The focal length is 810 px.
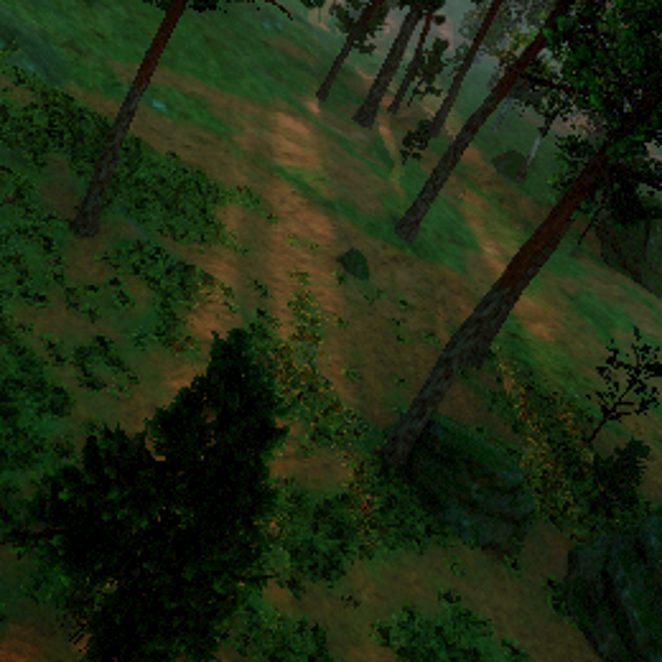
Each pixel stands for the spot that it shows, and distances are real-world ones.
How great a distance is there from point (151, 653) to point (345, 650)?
860cm

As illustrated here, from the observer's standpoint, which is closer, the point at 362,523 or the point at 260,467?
the point at 260,467

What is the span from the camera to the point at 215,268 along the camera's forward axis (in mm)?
32734

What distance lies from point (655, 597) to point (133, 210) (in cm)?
2291

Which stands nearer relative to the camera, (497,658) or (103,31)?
(497,658)

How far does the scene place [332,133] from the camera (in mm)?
50584

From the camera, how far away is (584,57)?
21.4 meters

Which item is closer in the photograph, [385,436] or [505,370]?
[385,436]

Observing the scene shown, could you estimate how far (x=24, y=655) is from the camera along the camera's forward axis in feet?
59.5

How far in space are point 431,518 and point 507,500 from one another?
8.89ft

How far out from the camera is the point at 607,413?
3641 cm

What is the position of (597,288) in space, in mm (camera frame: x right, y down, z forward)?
(16952, -3066, 52685)

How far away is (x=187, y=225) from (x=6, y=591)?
59.0 ft

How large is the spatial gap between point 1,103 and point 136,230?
7.81m

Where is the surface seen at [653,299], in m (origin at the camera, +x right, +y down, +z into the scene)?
(22.02, -2.61, 56.69)

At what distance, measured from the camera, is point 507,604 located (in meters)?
27.3

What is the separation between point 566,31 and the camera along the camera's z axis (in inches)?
826

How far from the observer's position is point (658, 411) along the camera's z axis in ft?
139

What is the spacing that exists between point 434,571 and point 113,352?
12012mm

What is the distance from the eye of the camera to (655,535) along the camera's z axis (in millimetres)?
28046

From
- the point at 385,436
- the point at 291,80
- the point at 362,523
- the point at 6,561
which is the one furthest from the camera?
the point at 291,80

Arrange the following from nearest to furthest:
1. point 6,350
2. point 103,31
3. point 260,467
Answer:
point 260,467
point 6,350
point 103,31

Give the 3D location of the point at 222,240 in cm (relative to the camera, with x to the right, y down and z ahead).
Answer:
(-466, -406, 3456)
